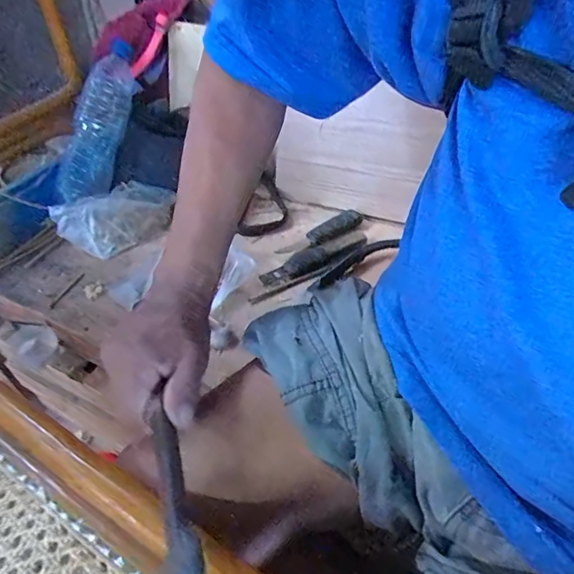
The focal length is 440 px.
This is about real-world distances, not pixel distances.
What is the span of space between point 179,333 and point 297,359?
0.293 feet

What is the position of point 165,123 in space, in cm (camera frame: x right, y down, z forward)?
(-22.9, -30.9, 84.1)

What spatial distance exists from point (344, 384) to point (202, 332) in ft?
0.37

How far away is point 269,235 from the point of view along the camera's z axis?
65.3cm

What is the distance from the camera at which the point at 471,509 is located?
0.838 feet

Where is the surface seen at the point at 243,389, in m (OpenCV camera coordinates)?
(-0.033, 0.079, 0.344)

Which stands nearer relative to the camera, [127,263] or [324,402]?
[324,402]

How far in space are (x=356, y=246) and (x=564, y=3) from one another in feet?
1.47

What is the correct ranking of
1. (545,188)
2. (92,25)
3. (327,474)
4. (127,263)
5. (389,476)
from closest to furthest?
(545,188)
(389,476)
(327,474)
(127,263)
(92,25)

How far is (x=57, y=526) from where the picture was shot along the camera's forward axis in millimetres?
291

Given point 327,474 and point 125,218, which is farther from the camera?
point 125,218

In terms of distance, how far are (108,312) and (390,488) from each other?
41.3 cm

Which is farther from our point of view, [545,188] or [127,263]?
[127,263]

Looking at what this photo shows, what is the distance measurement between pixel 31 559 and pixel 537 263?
346mm

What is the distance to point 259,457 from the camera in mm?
319

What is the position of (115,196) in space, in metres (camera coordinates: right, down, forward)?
(-0.276, -0.145, 0.713)

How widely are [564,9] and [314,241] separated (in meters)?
0.48

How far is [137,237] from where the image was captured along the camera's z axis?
2.234 ft

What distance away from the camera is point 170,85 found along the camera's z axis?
0.84 metres

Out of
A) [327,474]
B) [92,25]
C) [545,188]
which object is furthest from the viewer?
[92,25]

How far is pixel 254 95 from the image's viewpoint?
14.45 inches

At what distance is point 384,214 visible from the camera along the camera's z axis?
2.281ft

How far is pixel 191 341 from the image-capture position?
326 millimetres
